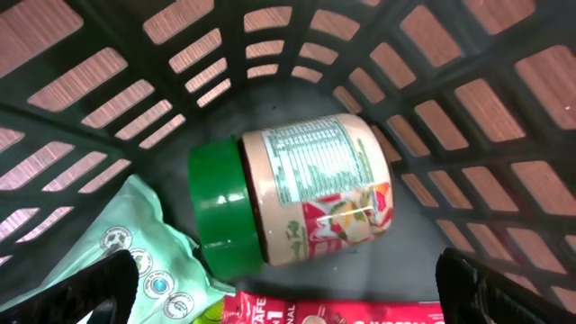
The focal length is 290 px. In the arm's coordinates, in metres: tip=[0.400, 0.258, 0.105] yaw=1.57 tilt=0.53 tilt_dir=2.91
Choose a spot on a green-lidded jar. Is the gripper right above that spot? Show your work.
Green-lidded jar: pixel (297, 202)
Spot straight below the gripper: (279, 250)
Offset right in the picture ≈ 0.007 m
Offset up in the picture ≈ 0.019 m
Picture right, in the arm's axes = (cos(yaw), sin(yaw)) = (cos(1.57), sin(1.57)) = (0.001, 1.000)
Picture up, in the arm's axes = (-sin(yaw), cos(yaw)) = (-1.000, 0.001)
Move = offset right × picture right + offset up × picture up = 0.007 × (0.001, 1.000) + 0.019 × (-1.000, 0.001) = (-0.019, 0.007) m
New position = tip + move = (0.400, 0.258) + (-0.019, 0.007) = (0.381, 0.265) m
Length of the move = √((-0.019)² + 0.007²) = 0.02025 m
Lined up (within 0.02 m)? 0.02025 ≥ 0.02, so no
